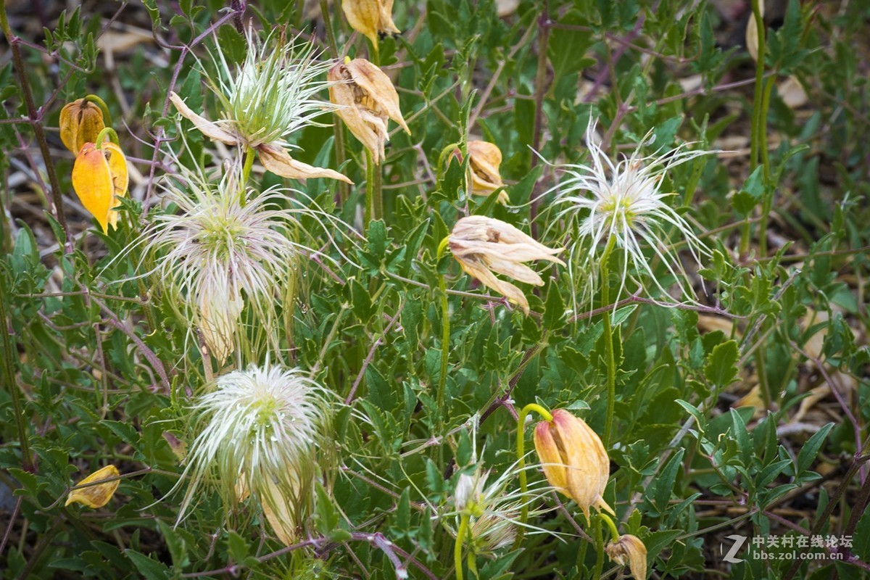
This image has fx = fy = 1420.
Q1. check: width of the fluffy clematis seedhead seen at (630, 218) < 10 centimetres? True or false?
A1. True

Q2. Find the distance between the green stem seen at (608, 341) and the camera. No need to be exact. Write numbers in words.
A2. Thirty-nine centimetres

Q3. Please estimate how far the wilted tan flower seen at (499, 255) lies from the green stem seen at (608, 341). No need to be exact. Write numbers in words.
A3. Four centimetres

